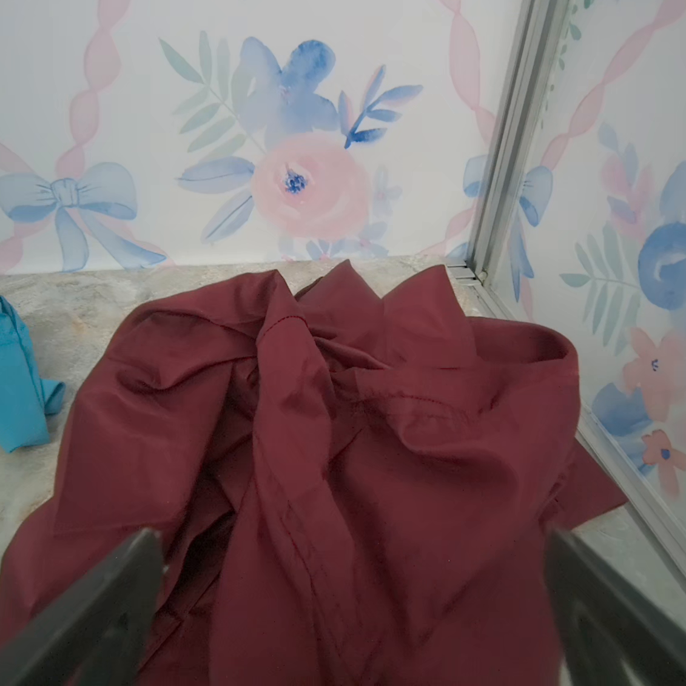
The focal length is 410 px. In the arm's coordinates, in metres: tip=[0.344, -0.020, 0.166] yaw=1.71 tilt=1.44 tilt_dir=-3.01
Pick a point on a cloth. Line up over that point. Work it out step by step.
Cloth: at (393, 399)
Where the gripper would land: (340, 659)
Offset right in the picture ≈ 0.024 m
Offset up in the picture ≈ 0.103 m
Picture right, in the arm's axes = (cos(yaw), sin(yaw)) = (cos(1.71), sin(1.71)) = (-0.139, 0.990)
Picture up, in the arm's axes = (-sin(yaw), cos(yaw)) = (-0.990, -0.139)
Move = offset right × picture right + offset up × picture up = 0.024 × (-0.139, 0.990) + 0.103 × (-0.990, -0.139) = (-0.105, 0.009) m
Target = tip + move = (0.344, -0.020) + (-0.105, 0.009) = (0.239, -0.011) m
Distance to move = √((-0.105)² + 0.009²) = 0.105 m
Lined up already (within 0.02 m)? 0.105 ≥ 0.02, so no
